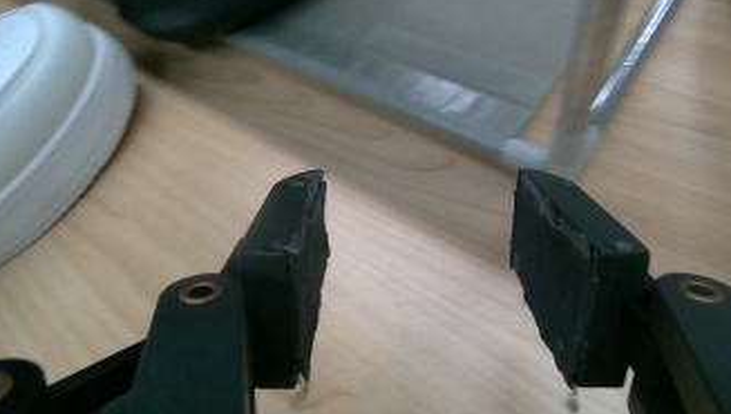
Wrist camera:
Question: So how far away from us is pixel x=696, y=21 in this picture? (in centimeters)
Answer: 20.6 centimeters

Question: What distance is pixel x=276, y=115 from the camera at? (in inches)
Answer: 9.3 inches

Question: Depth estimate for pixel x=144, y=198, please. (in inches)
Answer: 9.0 inches

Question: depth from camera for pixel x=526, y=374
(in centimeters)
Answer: 15.3 centimeters

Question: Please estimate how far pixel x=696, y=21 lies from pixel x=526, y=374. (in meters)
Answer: 0.175 meters

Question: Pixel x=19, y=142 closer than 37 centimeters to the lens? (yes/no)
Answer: yes

